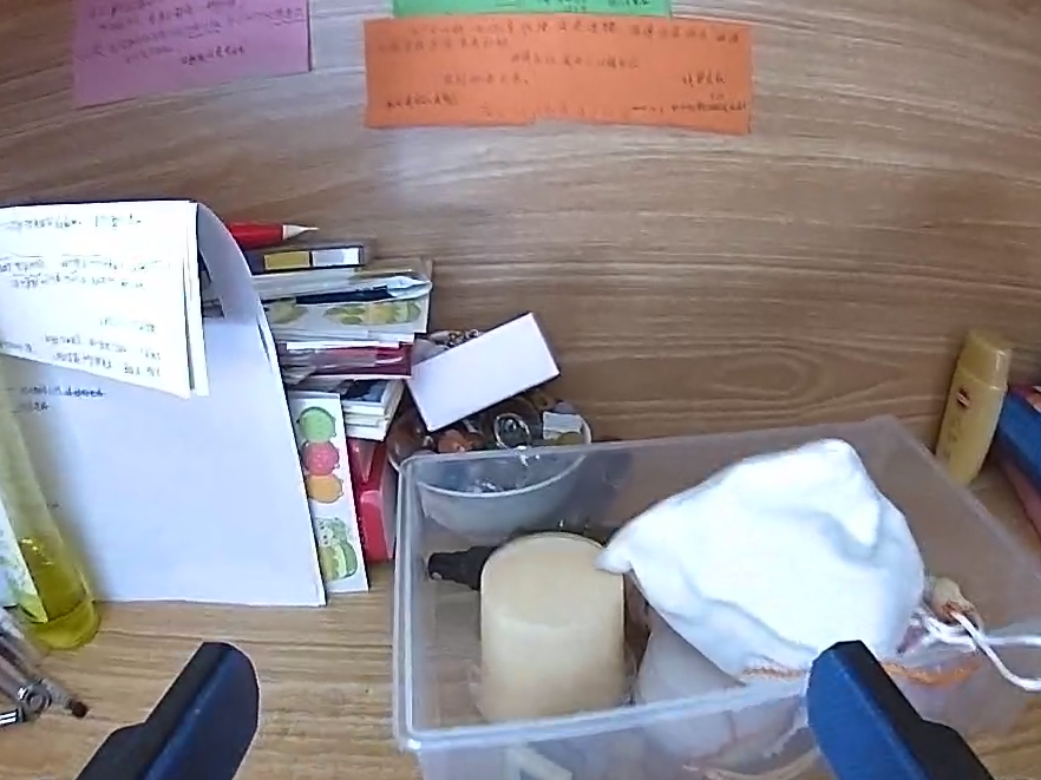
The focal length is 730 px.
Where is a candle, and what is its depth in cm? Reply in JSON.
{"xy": [548, 626], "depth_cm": 24.5}
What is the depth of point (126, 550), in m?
0.328
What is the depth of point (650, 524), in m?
0.251
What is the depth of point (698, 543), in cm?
23.3
